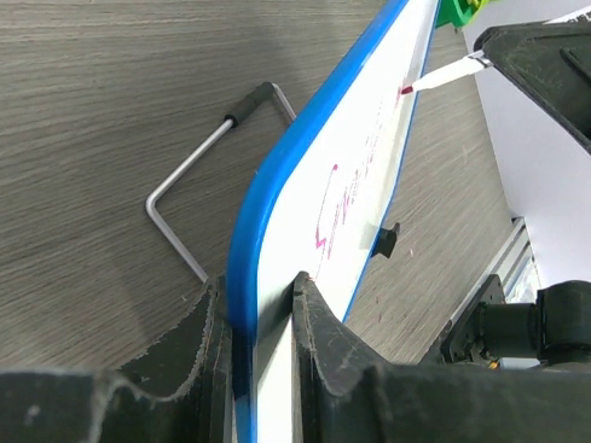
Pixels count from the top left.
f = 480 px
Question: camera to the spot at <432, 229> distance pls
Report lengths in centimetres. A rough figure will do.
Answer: 54

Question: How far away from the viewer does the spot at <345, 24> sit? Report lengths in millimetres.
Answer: 454

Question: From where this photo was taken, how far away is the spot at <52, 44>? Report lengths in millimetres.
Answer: 229

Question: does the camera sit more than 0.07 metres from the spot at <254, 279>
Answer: yes

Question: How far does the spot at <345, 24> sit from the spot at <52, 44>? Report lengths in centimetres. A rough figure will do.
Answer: 30

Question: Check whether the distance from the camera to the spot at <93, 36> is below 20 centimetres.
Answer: no

